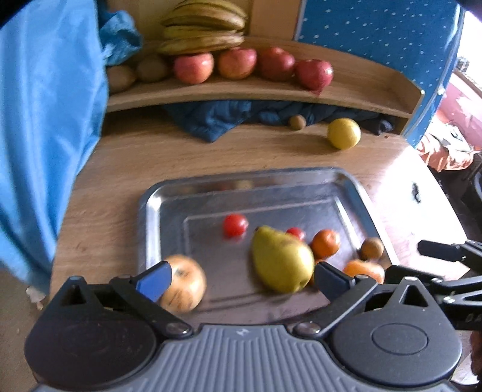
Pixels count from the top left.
Work out how far the spot at pixel <81, 307> is from the camera's viewpoint. A rough figure will do. Answer in a sentence. In camera coordinates, the spot at pixel <81, 307> has a depth of 60 millimetres.
Which sits further from the lens, the metal tray near <151, 211> or the yellow-green pear near <280, 260>? Answer in a sentence. For the yellow-green pear near <280, 260> versus the metal tray near <151, 211>, the deeper object is the metal tray.
Compute the depth of the pale apple near <184, 283> in camera coordinates. A rough figure will do. Answer in a sentence. The distance from the camera to the pale apple near <184, 283> is 174 millimetres.
If I'm looking through this camera, how far away is the spot at pixel <329, 323>? A rough figure will do. Answer in a sentence. The camera sees the spot at pixel <329, 323> at a depth of 63 millimetres.
What's the depth to the spot at pixel <240, 281>? A rough figure will do. Answer in a sentence. Relative to the camera, the spot at pixel <240, 281> sits at a depth of 220 millimetres.
Give the depth of the spot at pixel <56, 219> relative to the camera. A rough figure will do. Answer in a sentence. The spot at pixel <56, 219> sits 220 millimetres from the camera.
What is the depth value of the spot at pixel <395, 222>? A rough figure will do. Answer in a sentence. Measured from the camera, the spot at pixel <395, 222> is 285 millimetres away.
distance camera the spot at pixel <98, 185>
A rough figure will do. Answer in a sentence. The camera sees the spot at pixel <98, 185> at a depth of 270 millimetres.
